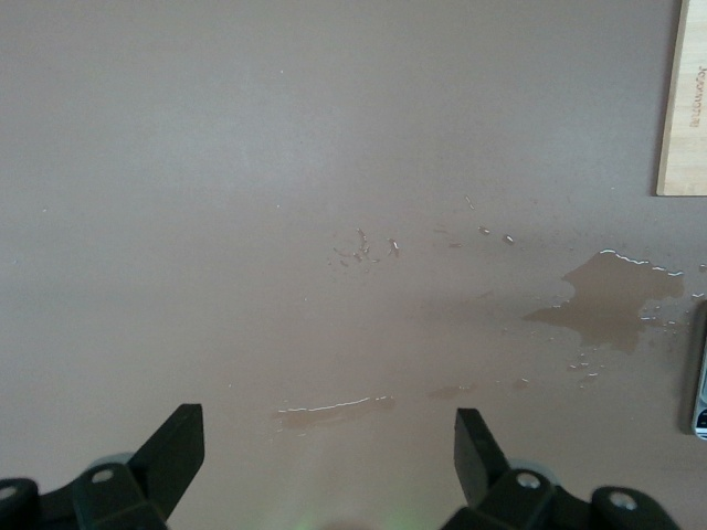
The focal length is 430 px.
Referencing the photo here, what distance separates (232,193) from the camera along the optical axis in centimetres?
59.5

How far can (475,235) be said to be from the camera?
0.59 m

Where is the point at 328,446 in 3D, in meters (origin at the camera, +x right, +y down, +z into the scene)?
(-0.044, 0.275, 0.663)

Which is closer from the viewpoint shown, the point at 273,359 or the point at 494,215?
the point at 494,215

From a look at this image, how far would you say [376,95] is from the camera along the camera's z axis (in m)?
0.56

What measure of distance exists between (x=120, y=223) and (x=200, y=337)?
0.657 feet

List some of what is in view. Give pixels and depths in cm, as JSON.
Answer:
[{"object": "puddle", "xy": [613, 304], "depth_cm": 59.1}, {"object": "wet brown table", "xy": [222, 166], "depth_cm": 58.9}]

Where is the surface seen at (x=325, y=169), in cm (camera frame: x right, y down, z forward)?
(-4.3, -13.6, 58.1)

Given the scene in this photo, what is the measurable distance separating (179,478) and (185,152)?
0.54 metres

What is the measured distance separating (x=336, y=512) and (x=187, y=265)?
45.6cm

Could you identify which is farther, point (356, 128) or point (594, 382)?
point (594, 382)

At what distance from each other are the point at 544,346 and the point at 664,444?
239 millimetres

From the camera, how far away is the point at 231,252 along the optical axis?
0.61 meters

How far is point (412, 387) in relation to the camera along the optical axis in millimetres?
635

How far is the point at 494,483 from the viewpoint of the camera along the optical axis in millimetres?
111

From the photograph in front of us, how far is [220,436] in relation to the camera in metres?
0.67

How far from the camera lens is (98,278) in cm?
63.2
